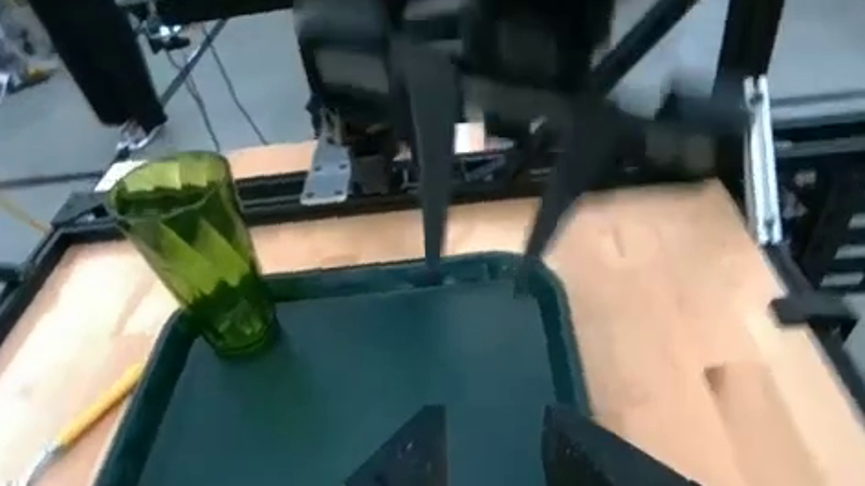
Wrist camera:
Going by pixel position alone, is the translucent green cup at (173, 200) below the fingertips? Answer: no
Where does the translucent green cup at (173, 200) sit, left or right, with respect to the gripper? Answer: left
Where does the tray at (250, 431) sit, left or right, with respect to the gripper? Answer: left
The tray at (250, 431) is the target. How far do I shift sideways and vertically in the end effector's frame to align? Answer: left 6.4 in and down 7.1 in
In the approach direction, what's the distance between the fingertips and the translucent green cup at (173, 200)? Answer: 14.2 in
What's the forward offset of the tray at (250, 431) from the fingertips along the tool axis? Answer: 12.2 in
